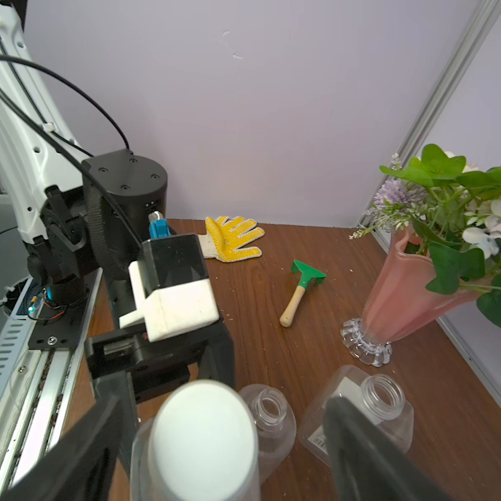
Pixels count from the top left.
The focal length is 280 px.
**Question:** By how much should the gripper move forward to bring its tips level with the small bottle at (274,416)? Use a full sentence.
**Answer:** Ignoring sideways offset, the small bottle at (274,416) is ahead of the fingertips along the gripper's axis by 11.5 centimeters.

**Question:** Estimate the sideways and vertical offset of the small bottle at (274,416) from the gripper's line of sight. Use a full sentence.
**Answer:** Getting the TCP in line with the small bottle at (274,416) takes 5.9 centimeters to the right and 16.6 centimeters down.

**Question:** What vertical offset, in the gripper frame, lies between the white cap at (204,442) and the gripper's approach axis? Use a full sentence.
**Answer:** In the tool frame, the white cap at (204,442)'s up/down displacement from the approach line is 0.3 centimeters down.

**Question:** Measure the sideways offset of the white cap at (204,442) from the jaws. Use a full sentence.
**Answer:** The left/right gap between the gripper fingers and the white cap at (204,442) measures 0.3 centimeters to the left.

